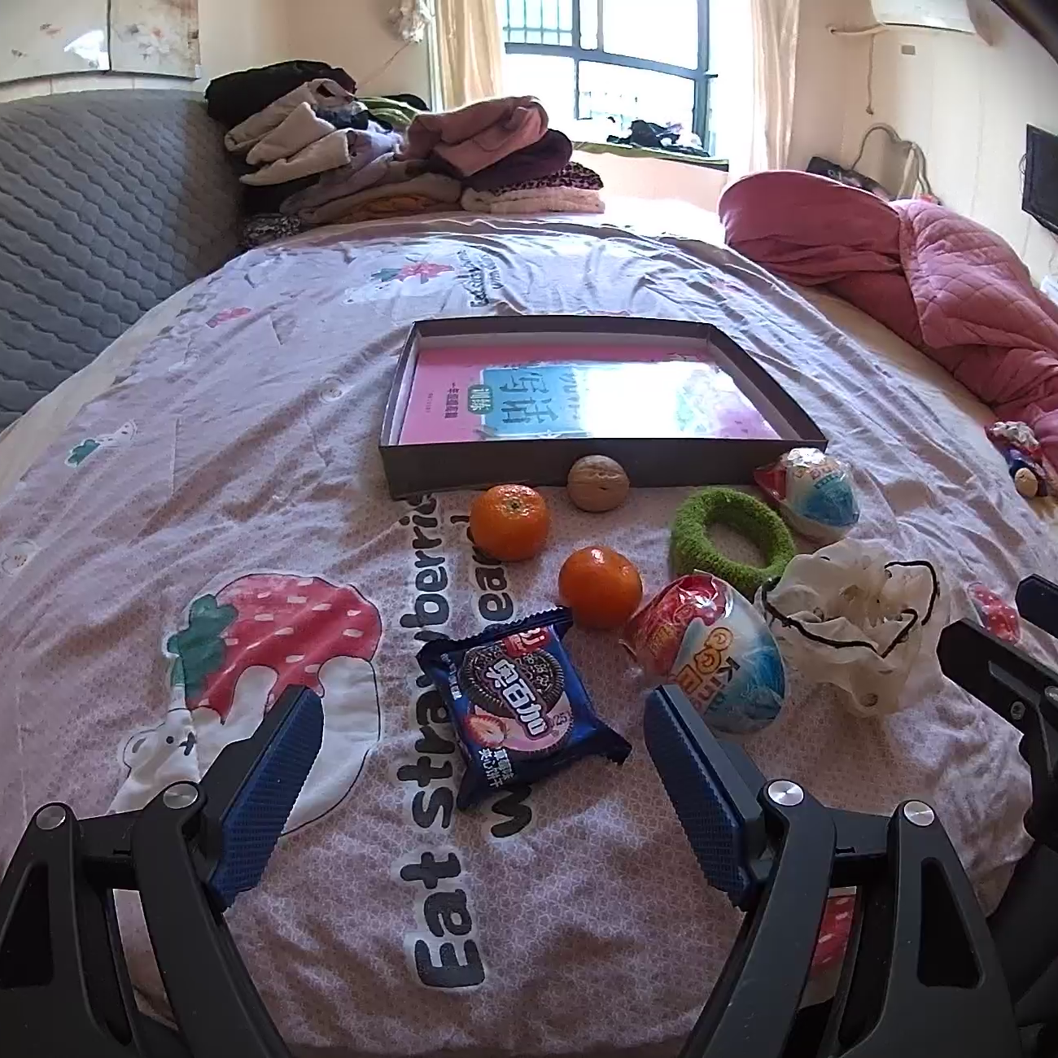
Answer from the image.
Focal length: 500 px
Suppose a person claims the walnut near (598, 483) is farther from the lens than the blue biscuit packet near (523, 715). Is that person right or wrong?
A) right
B) wrong
Answer: A
Were the photo printed and hung upside down on a wall, which of the walnut near (598, 483) or the blue biscuit packet near (523, 715) would be seen nearer the ceiling?
A) the walnut
B) the blue biscuit packet
Answer: B
